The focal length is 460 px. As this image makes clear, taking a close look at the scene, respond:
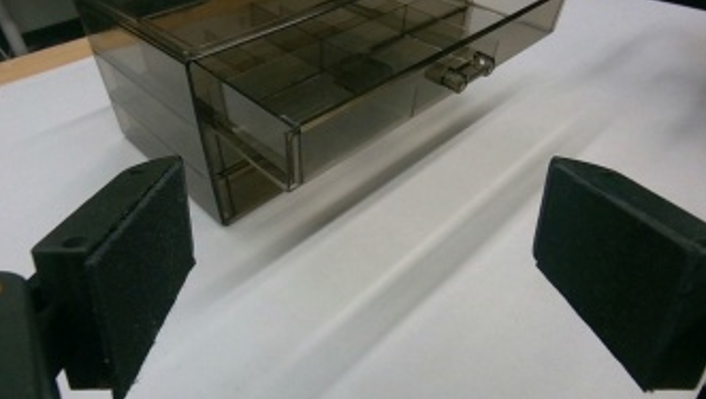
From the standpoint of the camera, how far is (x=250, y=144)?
0.199 metres

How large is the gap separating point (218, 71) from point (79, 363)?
17.0 cm

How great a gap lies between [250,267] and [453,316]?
0.353ft

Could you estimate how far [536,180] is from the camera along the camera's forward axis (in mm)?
306

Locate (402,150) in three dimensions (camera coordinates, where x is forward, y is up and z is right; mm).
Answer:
(328, 34, 34)

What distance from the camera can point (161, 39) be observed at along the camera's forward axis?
21.6 centimetres

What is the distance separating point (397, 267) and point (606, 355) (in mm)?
103

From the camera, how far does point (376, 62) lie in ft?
0.947

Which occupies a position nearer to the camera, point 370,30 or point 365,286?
point 365,286

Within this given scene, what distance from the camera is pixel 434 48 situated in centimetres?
32.1

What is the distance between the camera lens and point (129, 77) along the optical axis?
0.853ft

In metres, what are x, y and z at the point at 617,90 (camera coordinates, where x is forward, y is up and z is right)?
(0.392, 0.090, 0.218)

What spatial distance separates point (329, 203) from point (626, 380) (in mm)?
173

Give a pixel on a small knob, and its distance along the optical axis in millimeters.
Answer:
(459, 69), 237 millimeters

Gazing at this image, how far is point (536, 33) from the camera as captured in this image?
0.948ft

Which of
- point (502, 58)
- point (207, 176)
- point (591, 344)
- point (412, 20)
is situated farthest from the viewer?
point (412, 20)

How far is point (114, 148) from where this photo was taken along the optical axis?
32.3 cm

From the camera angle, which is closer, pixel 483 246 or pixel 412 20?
pixel 483 246
